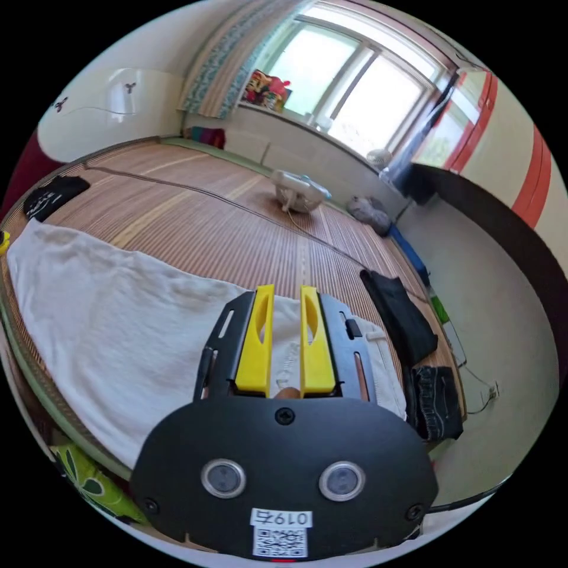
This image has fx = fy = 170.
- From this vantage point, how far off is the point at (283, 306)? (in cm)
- 40.6 centimeters.
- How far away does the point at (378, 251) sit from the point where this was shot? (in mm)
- 1264 millimeters.
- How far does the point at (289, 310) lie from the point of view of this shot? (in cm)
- 40.5 centimeters.
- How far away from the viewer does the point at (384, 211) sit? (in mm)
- 1832 millimeters.
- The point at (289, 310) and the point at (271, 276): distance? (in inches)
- 6.5 inches.
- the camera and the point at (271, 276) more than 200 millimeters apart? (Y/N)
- Y.
